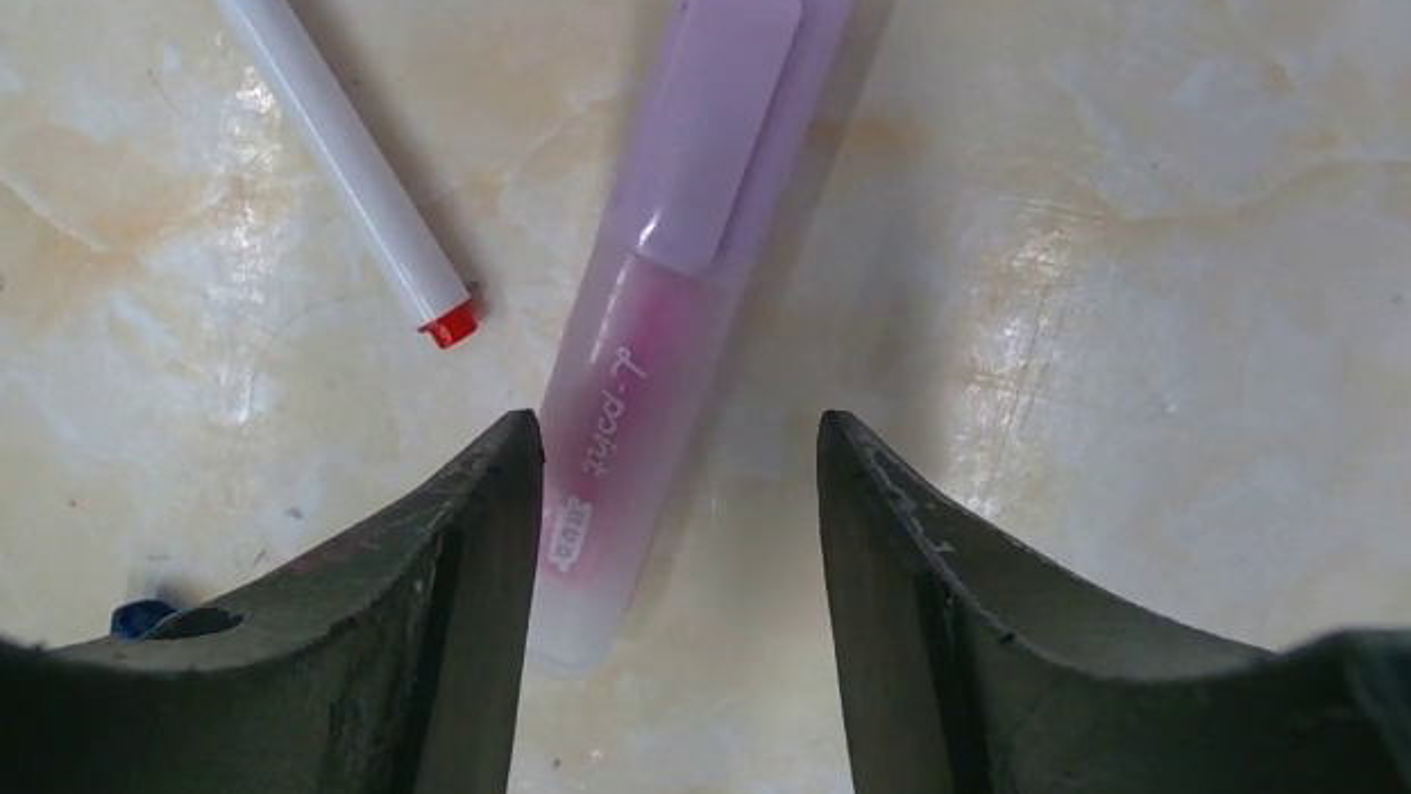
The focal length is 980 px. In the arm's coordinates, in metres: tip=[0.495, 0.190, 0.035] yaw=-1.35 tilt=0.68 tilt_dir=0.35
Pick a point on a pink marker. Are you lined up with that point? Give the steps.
Pink marker: at (758, 21)
Spot straight below the gripper: (682, 423)
Gap right in the picture ~ 0.011 m
Gap up in the picture ~ 0.059 m
Picture right, in the arm's axes = (cos(yaw), sin(yaw)) = (cos(-1.35), sin(-1.35)) = (0.219, -0.976)
Picture up, in the arm's axes = (-sin(yaw), cos(yaw)) = (0.976, 0.219)
Move = gap right * picture right + gap up * picture up = 0.011 * (0.219, -0.976) + 0.059 * (0.976, 0.219) = (0.060, 0.002) m
Goal = tip + move = (0.495, 0.190) + (0.060, 0.002) = (0.555, 0.192) m
Distance to move = sqrt(0.060**2 + 0.002**2) = 0.060 m
Lined up (within 0.02 m)? 0.060 >= 0.02, so no
